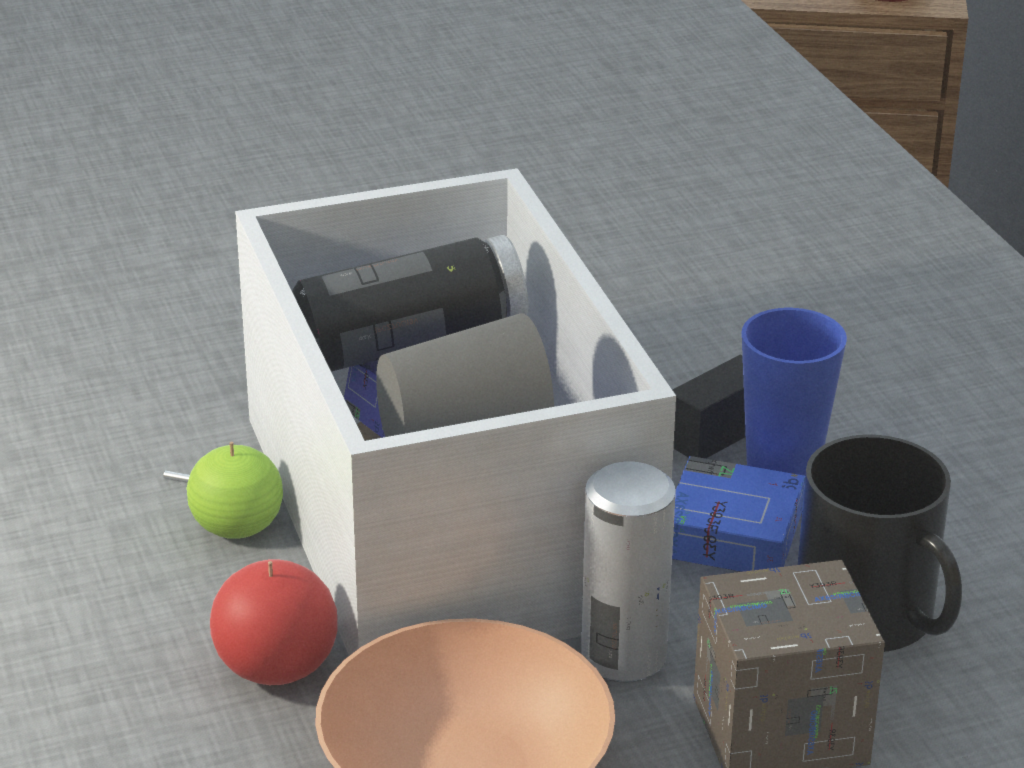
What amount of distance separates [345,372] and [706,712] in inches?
16.19

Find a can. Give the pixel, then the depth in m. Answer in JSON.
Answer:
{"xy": [627, 570], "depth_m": 1.408}

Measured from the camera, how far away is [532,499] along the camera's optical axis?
1427 millimetres

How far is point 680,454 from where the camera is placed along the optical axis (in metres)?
1.665

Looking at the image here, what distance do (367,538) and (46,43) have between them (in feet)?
3.197

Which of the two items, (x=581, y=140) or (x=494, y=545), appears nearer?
(x=494, y=545)

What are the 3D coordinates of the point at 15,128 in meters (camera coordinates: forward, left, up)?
(2.073, 0.432, 0.222)

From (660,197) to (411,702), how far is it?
26.53 inches

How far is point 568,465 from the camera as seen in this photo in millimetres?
1421

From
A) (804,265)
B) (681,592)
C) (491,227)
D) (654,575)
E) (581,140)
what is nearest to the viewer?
(654,575)

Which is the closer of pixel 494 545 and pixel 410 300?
pixel 494 545

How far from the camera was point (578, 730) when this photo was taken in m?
1.393

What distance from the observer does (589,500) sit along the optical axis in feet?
4.594

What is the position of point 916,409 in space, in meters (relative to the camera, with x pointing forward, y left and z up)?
(1.713, -0.291, -0.018)

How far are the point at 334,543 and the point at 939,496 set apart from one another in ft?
1.234

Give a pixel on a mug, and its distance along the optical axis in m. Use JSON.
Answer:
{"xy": [884, 543], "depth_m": 1.439}

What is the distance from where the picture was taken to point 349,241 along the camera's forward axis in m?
1.632

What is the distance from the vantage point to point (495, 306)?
156.7 cm

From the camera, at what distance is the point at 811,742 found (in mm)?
1379
